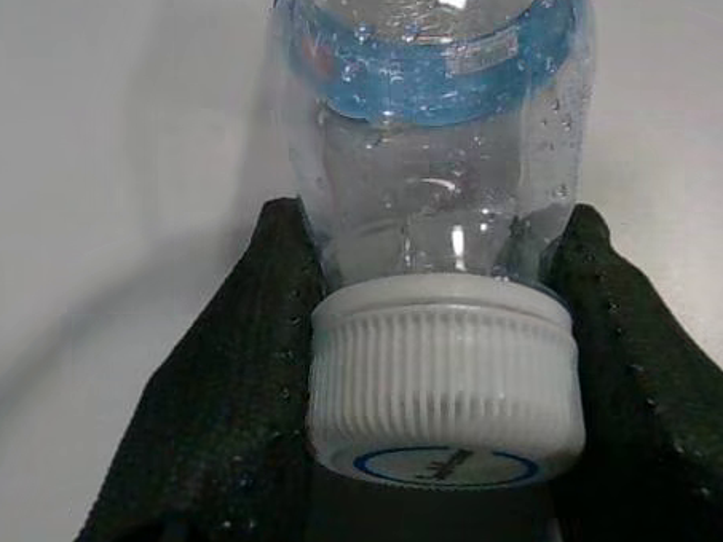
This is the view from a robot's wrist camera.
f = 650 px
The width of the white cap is 29 mm.
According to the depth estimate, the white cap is 63 mm from the camera.
